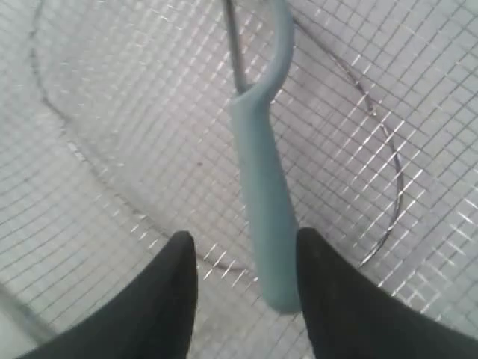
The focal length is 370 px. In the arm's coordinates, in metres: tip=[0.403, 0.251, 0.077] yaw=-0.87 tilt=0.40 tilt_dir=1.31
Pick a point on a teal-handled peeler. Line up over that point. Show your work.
Teal-handled peeler: pixel (262, 179)
Where the gripper would land: (257, 246)
Offset right in the image ≈ 0.002 m
Offset up in the image ≈ 0.027 m
Image right, in the arm's axes = (cos(yaw), sin(yaw)) = (cos(-0.87), sin(-0.87)) = (0.645, -0.764)
Image up, in the arm's axes = (-sin(yaw), cos(yaw)) = (0.764, 0.645)
Move = offset right × image right + offset up × image up = 0.002 × (0.645, -0.764) + 0.027 × (0.764, 0.645) = (0.022, 0.016) m
Target = tip + move = (0.403, 0.251) + (0.022, 0.016) = (0.425, 0.267) m
Distance to move = √(0.022² + 0.016²) = 0.027 m
Lined up already (within 0.02 m)? 0.027 ≥ 0.02, so no
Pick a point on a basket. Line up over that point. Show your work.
Basket: pixel (113, 113)
Where the gripper would land: (257, 246)
Offset right in the image ≈ -0.085 m
Offset up in the image ≈ 0.057 m
Image right, in the arm's axes = (cos(yaw), sin(yaw)) = (cos(-0.87), sin(-0.87)) = (0.645, -0.764)
Image up, in the arm's axes = (-sin(yaw), cos(yaw)) = (0.764, 0.645)
Move = offset right × image right + offset up × image up = -0.085 × (0.645, -0.764) + 0.057 × (0.764, 0.645) = (-0.011, 0.102) m
Target = tip + move = (0.403, 0.251) + (-0.011, 0.102) = (0.392, 0.353) m
Distance to move = √((-0.011)² + 0.102²) = 0.103 m
Lined up already (within 0.02 m)? 0.103 ≥ 0.02, so no
